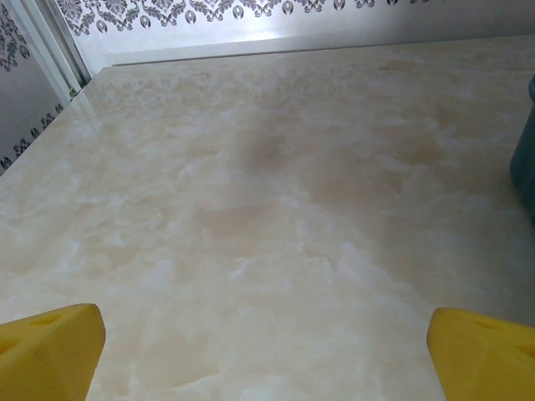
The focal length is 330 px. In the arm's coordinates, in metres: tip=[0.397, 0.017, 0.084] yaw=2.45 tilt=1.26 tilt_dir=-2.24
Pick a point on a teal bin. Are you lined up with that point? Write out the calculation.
Teal bin: at (527, 167)
Where the gripper would land if lowered vertically: (277, 398)
Gap right in the image ~ 0.142 m
Gap up in the image ~ 0.101 m
Image right, in the arm's axes = (cos(yaw), sin(yaw)) = (cos(2.45), sin(2.45)) = (-0.770, 0.638)
Image up, in the arm's axes = (-sin(yaw), cos(yaw)) = (-0.638, -0.770)
Move = gap right * image right + gap up * image up = 0.142 * (-0.770, 0.638) + 0.101 * (-0.638, -0.770) = (-0.174, 0.013) m
Target = tip + move = (0.397, 0.017) + (-0.174, 0.013) = (0.223, 0.030) m
Distance to move = sqrt((-0.174)**2 + 0.013**2) = 0.174 m
Lined up (within 0.02 m)? 0.174 >= 0.02, so no
